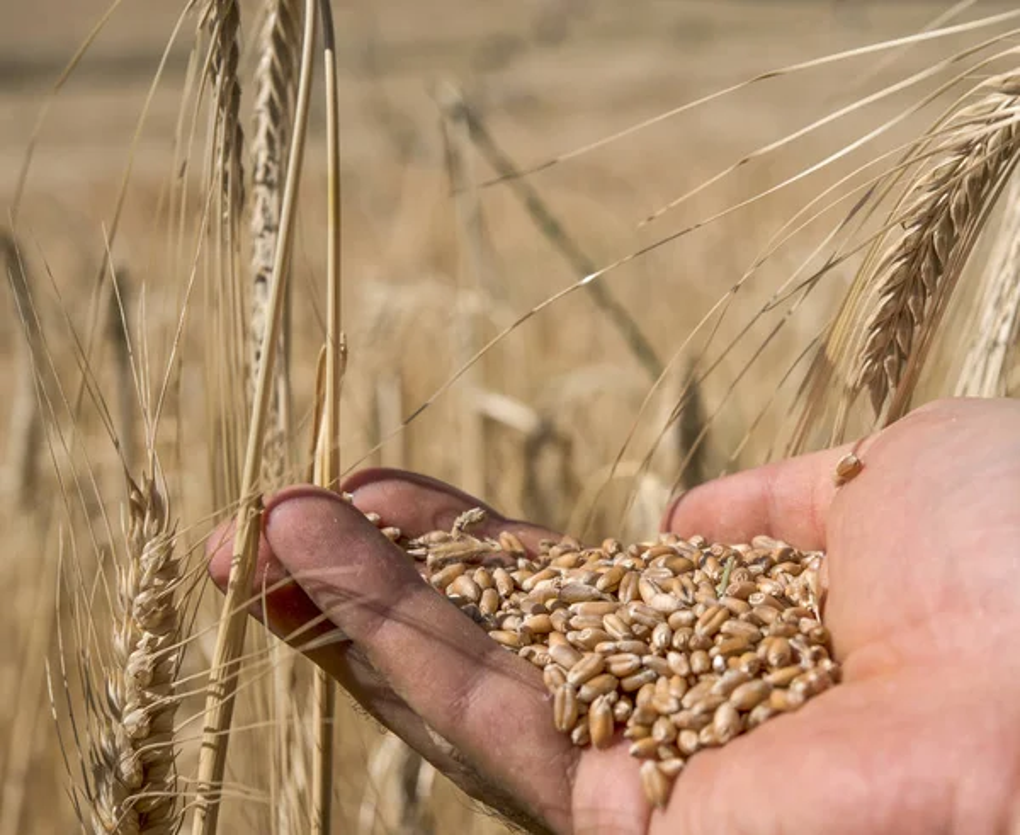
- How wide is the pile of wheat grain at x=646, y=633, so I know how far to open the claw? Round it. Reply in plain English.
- Roughly 6 cm.
